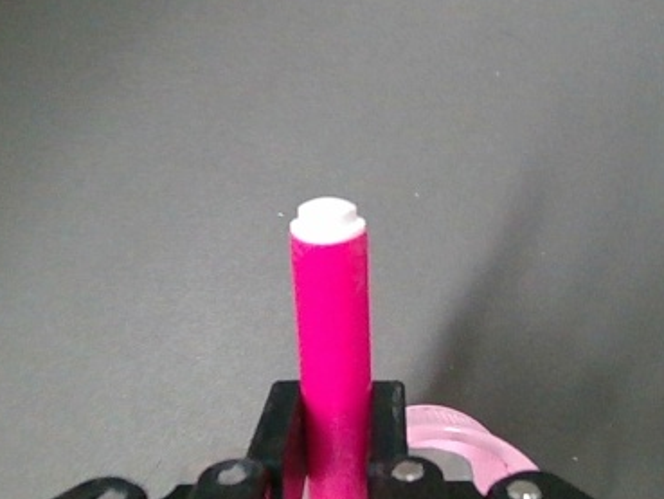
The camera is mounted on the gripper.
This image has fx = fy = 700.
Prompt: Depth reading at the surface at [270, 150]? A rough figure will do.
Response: 34 cm

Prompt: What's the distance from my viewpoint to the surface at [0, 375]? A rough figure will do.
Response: 35 cm

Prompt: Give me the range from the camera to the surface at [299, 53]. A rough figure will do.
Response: 35 cm

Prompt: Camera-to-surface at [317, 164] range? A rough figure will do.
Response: 34 cm

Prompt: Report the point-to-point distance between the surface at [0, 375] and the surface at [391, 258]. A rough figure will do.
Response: 19 cm

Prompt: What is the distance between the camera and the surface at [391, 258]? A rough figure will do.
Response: 33 cm

